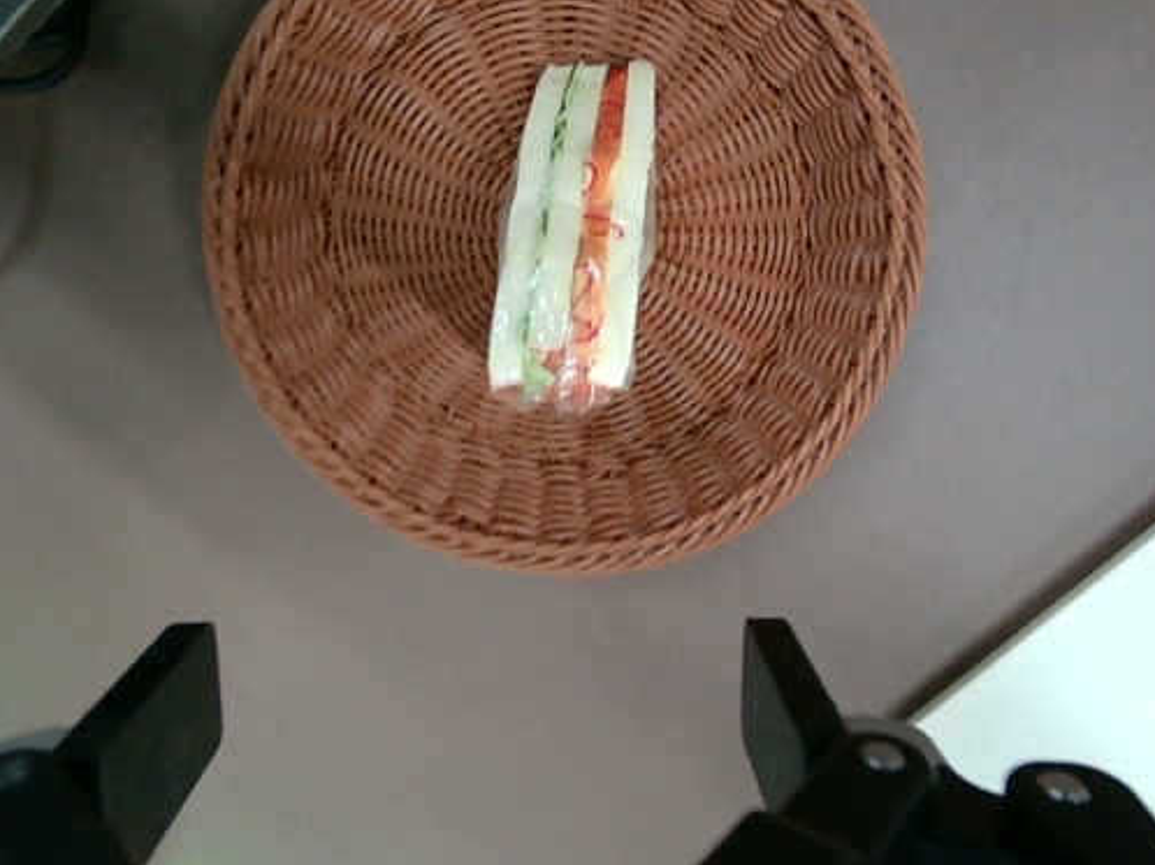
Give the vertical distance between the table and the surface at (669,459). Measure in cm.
2.0

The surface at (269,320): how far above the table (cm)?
4.4

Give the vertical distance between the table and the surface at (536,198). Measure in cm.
8.3

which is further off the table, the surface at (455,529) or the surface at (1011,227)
surface at (455,529)

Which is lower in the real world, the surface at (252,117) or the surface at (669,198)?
surface at (669,198)

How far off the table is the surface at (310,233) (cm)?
1.9

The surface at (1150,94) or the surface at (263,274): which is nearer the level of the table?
surface at (1150,94)

